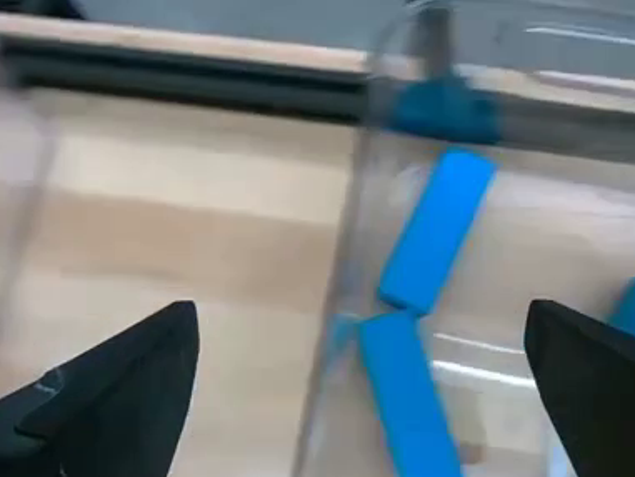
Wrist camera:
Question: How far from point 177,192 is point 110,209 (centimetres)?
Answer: ~3.4 cm

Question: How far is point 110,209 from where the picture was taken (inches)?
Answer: ~10.6 in

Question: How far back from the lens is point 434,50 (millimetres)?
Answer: ~238 mm

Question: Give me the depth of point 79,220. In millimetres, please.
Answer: ~268 mm

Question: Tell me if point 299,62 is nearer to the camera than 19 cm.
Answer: no

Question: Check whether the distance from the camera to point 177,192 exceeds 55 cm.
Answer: no

